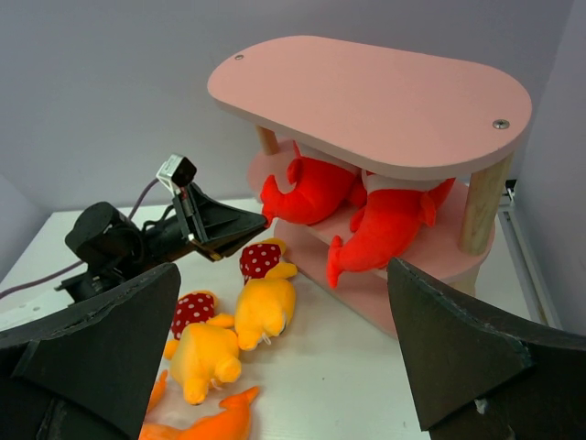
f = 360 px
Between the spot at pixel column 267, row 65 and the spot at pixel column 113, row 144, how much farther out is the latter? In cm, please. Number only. 32.3
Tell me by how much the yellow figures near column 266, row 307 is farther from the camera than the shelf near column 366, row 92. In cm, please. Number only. 17.6
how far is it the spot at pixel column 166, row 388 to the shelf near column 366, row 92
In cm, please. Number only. 53.7
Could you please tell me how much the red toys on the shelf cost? I'm sorry, but I can't tell their price from the photo.
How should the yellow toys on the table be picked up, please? Gently, with a light squeeze around the body.
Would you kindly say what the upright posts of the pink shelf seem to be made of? They appear to be made of wood.
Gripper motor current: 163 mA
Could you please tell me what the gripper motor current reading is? The gripper motor current is 163 mA.
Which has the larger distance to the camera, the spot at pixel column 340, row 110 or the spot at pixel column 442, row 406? spot at pixel column 340, row 110
